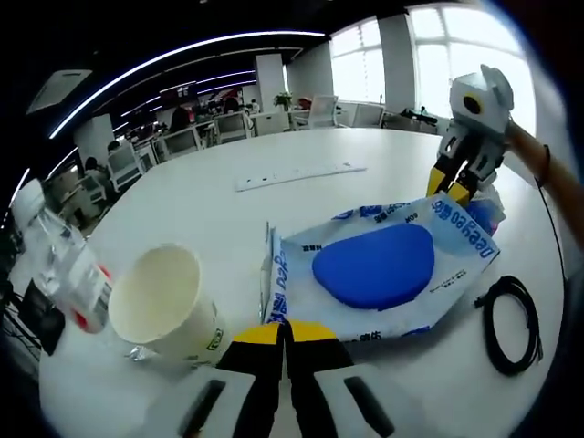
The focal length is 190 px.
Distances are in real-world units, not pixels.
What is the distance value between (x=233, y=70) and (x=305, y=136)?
16.530 ft

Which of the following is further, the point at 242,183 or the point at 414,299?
the point at 242,183

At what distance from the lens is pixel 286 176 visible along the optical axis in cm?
39.3

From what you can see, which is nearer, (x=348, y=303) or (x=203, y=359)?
(x=203, y=359)

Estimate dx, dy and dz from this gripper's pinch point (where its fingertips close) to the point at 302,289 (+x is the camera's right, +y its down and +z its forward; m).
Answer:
(0.015, 0.002, 0.045)

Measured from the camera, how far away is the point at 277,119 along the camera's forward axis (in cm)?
242.9

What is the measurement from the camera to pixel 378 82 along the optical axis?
2107 mm

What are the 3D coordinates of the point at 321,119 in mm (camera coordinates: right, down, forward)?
(424, -1455, 2192)

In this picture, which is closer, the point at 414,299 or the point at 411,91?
the point at 414,299

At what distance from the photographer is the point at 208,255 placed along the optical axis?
8.96 inches

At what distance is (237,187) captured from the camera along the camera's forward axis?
1.228 ft

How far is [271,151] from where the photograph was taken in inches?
22.73

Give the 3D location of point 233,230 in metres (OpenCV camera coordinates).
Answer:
(-0.079, -0.002, 0.264)

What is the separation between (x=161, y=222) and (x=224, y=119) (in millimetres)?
2323

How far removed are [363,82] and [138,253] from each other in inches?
145.95

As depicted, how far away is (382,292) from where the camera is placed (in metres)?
0.141

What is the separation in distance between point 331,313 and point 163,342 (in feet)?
0.401

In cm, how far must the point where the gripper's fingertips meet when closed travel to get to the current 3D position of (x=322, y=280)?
5.5

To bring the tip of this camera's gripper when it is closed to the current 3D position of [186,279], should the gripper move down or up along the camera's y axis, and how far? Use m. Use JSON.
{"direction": "up", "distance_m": 0.020}

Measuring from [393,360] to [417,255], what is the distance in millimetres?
100

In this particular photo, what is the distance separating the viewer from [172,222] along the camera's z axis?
0.991 feet

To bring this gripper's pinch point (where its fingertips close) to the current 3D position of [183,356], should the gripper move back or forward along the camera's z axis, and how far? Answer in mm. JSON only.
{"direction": "back", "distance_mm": 39}

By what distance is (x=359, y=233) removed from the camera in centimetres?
19.9

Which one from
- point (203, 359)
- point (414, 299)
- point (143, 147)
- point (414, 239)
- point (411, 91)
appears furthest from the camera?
point (143, 147)

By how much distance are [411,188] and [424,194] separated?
3.1 cm

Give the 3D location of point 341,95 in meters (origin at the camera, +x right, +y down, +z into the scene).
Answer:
(1.057, -2.737, 3.065)

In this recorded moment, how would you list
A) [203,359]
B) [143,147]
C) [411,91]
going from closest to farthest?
1. [203,359]
2. [411,91]
3. [143,147]
